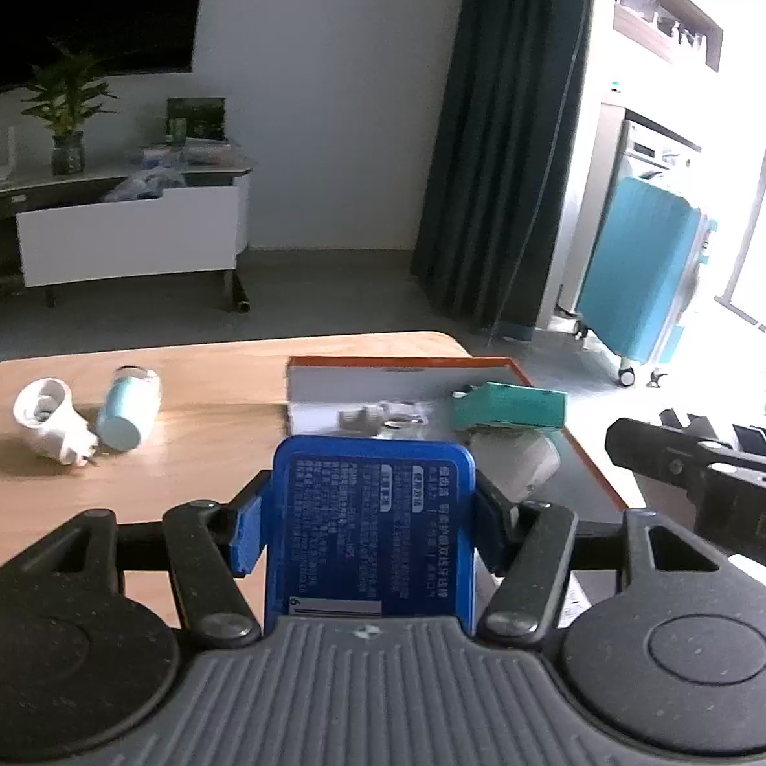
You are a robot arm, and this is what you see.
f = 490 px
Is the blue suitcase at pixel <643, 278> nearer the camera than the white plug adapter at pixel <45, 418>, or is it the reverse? The white plug adapter, by the look of it.
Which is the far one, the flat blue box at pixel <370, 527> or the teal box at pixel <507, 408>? The teal box, I'd say.
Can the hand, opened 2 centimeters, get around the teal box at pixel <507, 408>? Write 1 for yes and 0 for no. 0
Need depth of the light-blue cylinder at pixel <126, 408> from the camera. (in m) The depth is 0.340 meters.
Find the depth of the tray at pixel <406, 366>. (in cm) Roughly 44.7 centimeters.
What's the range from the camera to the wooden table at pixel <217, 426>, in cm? Roughly 39.9 centimeters from the viewpoint.
